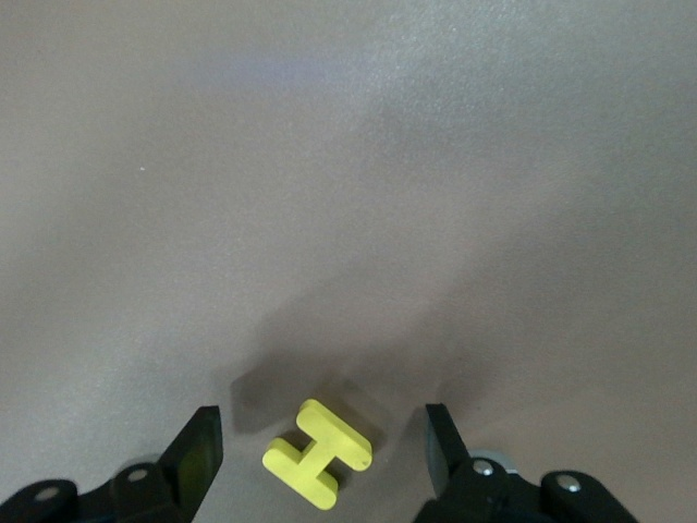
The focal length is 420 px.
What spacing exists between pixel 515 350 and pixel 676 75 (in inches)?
4.17

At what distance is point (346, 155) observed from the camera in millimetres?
147

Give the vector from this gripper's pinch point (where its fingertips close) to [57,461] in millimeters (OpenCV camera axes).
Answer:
(-107, 20, 4)

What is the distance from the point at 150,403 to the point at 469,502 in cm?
12.5

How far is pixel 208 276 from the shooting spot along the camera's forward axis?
15.5 cm

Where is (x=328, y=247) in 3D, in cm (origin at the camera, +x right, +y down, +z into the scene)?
(-0.8, -0.6, 15.1)

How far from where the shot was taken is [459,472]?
0.352 ft

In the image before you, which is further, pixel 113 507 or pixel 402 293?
pixel 402 293

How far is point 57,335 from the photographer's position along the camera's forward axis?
0.162 meters

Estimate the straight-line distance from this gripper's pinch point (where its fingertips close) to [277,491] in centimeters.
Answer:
3.5

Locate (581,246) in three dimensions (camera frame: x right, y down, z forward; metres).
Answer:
(0.080, -0.006, 0.146)

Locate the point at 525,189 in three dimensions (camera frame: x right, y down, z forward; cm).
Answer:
(6.0, -2.6, 14.5)

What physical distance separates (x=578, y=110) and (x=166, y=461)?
0.552 feet

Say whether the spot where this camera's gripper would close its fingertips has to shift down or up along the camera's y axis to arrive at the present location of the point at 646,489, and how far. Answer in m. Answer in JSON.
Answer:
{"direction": "down", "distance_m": 0.024}

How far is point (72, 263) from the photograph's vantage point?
0.158 metres

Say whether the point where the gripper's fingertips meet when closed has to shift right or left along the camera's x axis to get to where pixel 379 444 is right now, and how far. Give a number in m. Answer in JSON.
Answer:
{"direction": "right", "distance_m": 0.022}

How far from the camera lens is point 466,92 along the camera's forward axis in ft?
0.468

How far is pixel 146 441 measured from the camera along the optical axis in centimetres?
16.5

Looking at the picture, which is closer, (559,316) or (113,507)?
(113,507)

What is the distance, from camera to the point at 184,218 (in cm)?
15.3

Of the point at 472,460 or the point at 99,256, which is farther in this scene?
the point at 99,256

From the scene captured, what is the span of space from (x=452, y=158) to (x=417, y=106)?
2.1 cm

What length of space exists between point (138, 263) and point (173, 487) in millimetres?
81

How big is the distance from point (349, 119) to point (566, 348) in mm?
112

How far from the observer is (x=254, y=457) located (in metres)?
0.163
